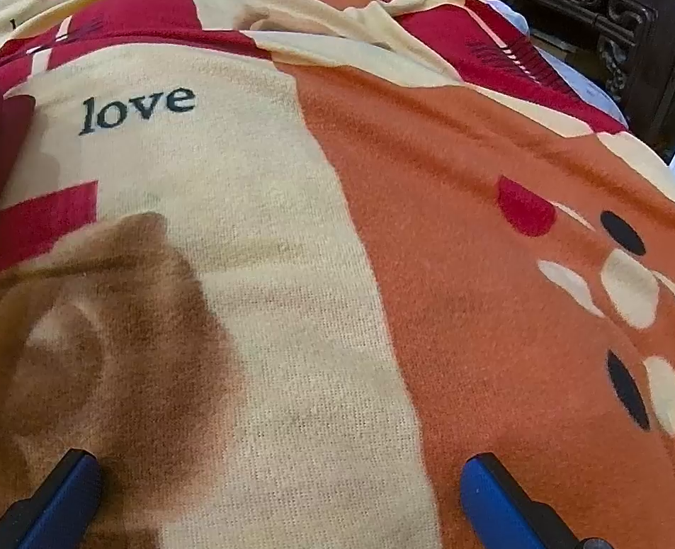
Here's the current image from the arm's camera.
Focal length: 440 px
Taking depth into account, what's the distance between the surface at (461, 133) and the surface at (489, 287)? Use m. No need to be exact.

Estimated: 0.11 m.

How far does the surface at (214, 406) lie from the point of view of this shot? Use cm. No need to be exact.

That's 11 cm.

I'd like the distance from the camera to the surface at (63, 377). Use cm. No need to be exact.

The surface at (63, 377) sits about 11 cm away.

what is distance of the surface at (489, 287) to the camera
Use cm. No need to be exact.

Maybe 15 cm.

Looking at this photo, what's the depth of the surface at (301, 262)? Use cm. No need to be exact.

Approximately 15 cm.

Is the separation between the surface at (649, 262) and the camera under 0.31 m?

yes

